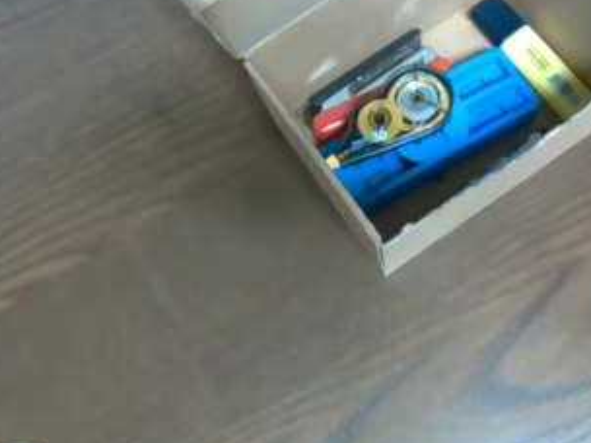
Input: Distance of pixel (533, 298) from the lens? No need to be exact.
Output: About 16 inches
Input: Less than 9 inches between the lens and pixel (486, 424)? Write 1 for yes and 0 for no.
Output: 0
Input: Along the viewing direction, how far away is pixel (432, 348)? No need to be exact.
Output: About 16 inches
